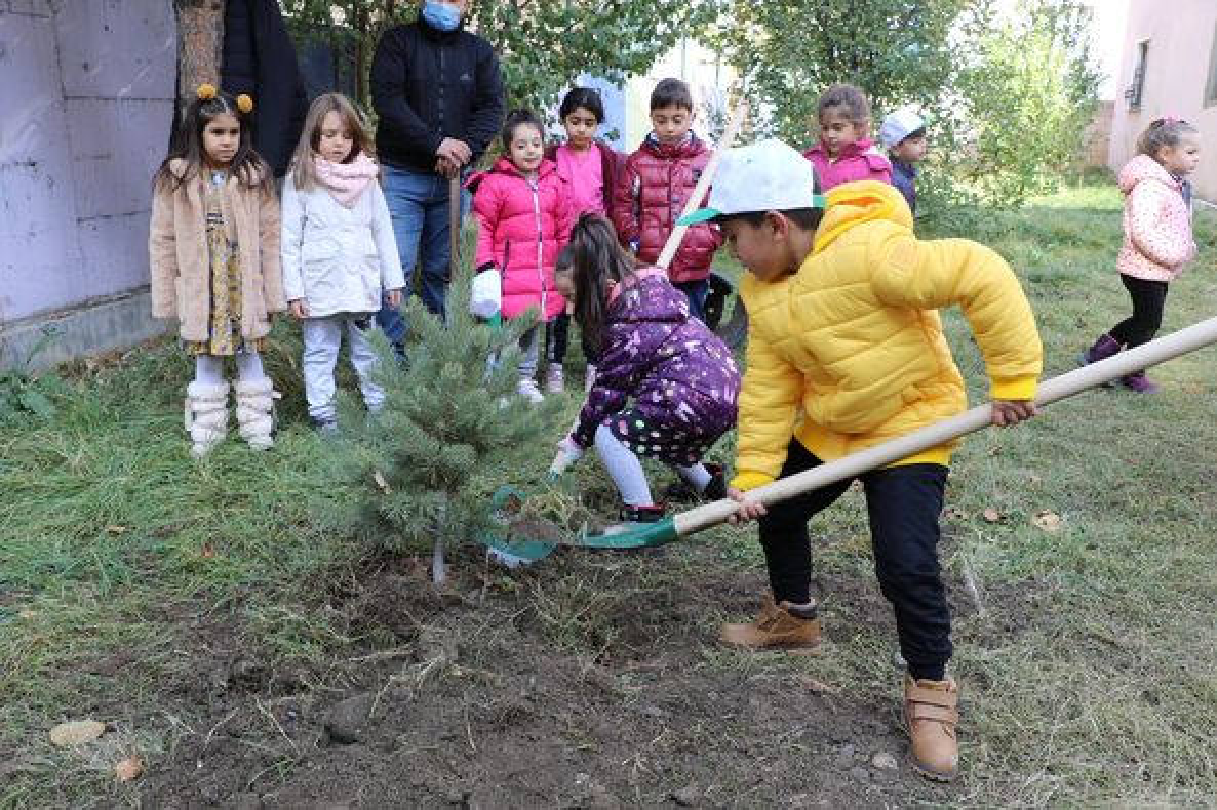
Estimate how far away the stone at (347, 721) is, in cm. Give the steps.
Edges: (324, 718), (370, 718)
True size ~ 11.3 cm
Size in the image = 370 - 324 = 46 px
Focal length ~ 1050 px
Distance from the camera = focal length * true size / size in the image = 1050 * 11.3 / 46 = 257.9 cm
